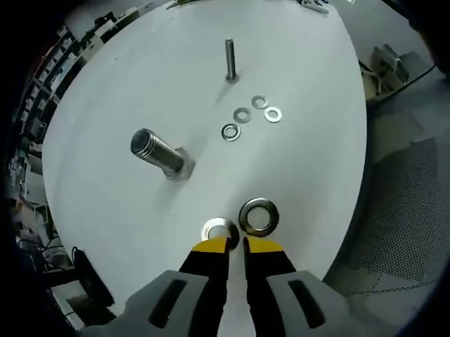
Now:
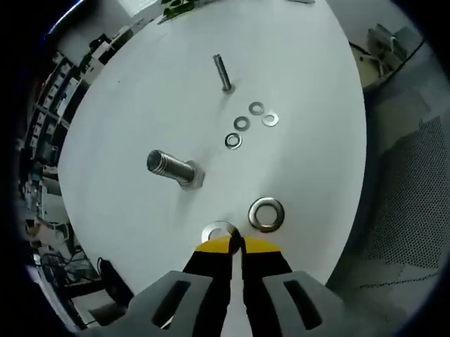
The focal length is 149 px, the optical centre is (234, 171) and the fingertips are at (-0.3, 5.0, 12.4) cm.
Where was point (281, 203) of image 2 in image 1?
[276, 206]
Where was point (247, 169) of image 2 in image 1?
[242, 165]
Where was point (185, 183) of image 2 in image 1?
[171, 173]
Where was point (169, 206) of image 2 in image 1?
[152, 197]
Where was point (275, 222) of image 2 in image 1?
[267, 227]
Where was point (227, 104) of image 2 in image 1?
[228, 94]
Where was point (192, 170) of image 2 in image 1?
[181, 158]
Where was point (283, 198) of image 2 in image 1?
[278, 200]
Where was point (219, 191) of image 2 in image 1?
[209, 186]
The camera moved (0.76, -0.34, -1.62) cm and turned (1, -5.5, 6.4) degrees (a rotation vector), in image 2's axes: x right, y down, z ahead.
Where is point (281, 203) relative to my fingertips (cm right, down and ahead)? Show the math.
In image 1: (276, 206)
Lens distortion: small
With the camera's turn undone = (276, 206) rotated by (-1, 5.5, -6.4) degrees = (296, 204)
Shift in x = 296 - 281 = 15 px
Pixels from centre = 296 - 234 = 62 px
Depth = (focal length · move right - pixels from centre · move ahead) / shift = (149 · 0.76 - 62 · (-1.62)) / 15 = (113.24 - (-100.44)) / 15 = 213.68 / 15 = 14.2 cm
Right of the camera ≈ 4.8 cm
Down from the camera ≈ 3.2 cm
From the fingertips = (right, down, depth) - fingertips = (4.8, 3.2, 14.2) - (-0.3, 5.0, 12.4) = (5.1, -1.8, 1.8) cm
Would closing now pinch that exact spot? no
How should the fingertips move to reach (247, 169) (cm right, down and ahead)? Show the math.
In image 1: (242, 165)
Lens distortion: small
With the camera's turn undone = (242, 165) rotated by (-1, 5.5, -6.4) degrees = (256, 166)
Shift in x = 256 - 247 = 9 px, too small to triangulate
Depth ≈ 16.0 cm
Right of the camera = (x - centre x) · depth / focal length = (247 - 234) · 16.0 / 149 = 1.4 cm
Down from the camera = (y - centre y) · depth / focal length = (169 - 171) · 16.0 / 149 = -0.2 cm
From the fingertips = (right, down, depth) - fingertips = (1.4, -0.2, 16.0) - (-0.3, 5.0, 12.4) = (1.7, -5.2, 3.6) cm
Would closing now pinch that exact spot? no
